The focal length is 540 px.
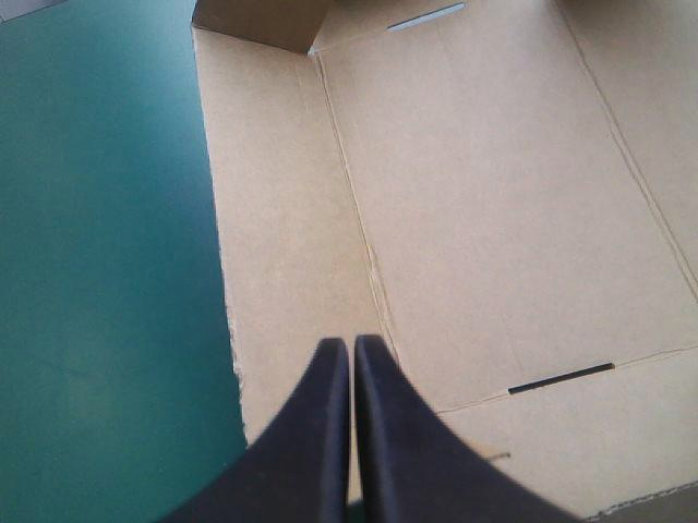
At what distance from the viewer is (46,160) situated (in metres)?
0.45

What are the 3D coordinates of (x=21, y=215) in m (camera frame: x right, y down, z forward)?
(-0.250, -0.015, 0.421)

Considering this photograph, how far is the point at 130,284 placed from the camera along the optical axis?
0.38 meters

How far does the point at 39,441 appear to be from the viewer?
1.055 ft

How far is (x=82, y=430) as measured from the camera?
1.058 feet

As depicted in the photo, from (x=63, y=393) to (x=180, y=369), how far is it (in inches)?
2.88

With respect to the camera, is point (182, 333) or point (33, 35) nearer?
point (182, 333)

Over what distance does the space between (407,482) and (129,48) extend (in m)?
0.55

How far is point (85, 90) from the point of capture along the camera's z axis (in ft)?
1.63

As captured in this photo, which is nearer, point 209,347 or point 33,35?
point 209,347

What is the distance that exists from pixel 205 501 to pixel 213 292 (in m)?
0.31

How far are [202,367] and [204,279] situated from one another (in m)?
0.06

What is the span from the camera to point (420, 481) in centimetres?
6.6

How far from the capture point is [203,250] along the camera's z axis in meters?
0.38

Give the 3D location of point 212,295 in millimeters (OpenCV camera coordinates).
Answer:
(-89, 41, 363)

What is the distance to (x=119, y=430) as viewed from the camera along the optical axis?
320 millimetres

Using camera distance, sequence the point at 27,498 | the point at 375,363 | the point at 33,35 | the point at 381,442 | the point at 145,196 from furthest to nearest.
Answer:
the point at 33,35 > the point at 145,196 > the point at 27,498 > the point at 375,363 > the point at 381,442

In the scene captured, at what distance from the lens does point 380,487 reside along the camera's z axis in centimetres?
6.5

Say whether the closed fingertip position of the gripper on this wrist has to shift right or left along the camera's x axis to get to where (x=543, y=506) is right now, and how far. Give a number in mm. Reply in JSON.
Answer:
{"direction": "right", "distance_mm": 20}

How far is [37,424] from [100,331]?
0.06 metres

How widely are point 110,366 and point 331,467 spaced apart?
31.4 centimetres

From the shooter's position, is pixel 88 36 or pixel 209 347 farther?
pixel 88 36

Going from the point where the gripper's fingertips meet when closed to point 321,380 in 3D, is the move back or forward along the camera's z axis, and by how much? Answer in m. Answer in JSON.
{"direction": "back", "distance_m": 0.025}

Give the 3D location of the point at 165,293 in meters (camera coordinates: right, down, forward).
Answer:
(-0.122, 0.040, 0.368)

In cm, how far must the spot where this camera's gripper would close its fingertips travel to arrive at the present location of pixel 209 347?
24.3

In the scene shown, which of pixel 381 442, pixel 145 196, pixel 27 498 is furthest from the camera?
pixel 145 196

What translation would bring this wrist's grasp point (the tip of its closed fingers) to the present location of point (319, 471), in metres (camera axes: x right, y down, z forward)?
(-0.005, -0.001, -0.051)
